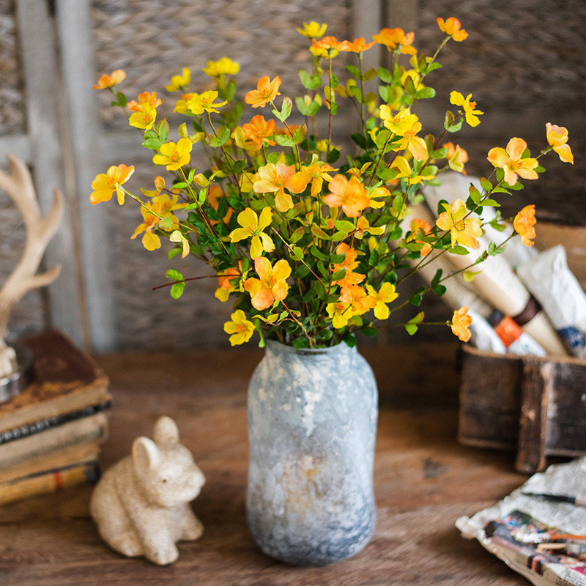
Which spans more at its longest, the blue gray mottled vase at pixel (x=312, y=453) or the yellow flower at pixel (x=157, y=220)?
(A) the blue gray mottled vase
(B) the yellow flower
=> (A) the blue gray mottled vase
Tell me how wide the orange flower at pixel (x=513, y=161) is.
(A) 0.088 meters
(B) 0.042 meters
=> (B) 0.042 meters
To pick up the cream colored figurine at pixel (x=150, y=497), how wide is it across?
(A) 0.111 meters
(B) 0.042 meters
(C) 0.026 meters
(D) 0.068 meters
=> (A) 0.111 meters
